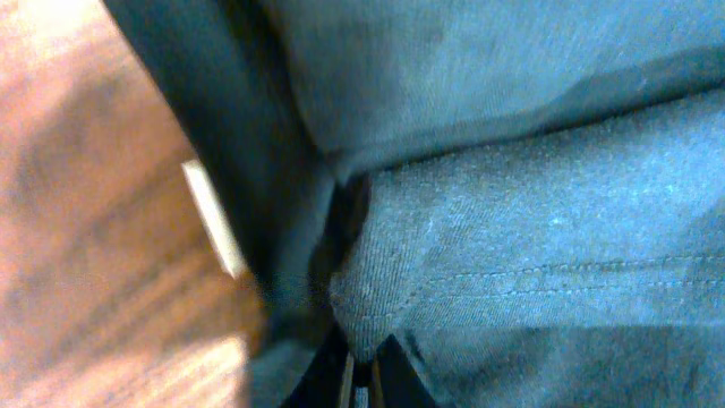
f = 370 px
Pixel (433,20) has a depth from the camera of 8.3 cm.
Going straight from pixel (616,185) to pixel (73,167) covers 13.3 cm.
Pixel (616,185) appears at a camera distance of 10.2 cm.
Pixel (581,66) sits 9.9 cm from the camera.
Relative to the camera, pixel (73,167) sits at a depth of 7.5 cm.
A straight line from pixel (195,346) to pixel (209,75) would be 6.7 cm long.
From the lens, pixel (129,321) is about 8.8 cm away.
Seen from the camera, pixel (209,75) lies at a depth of 7.8 cm.
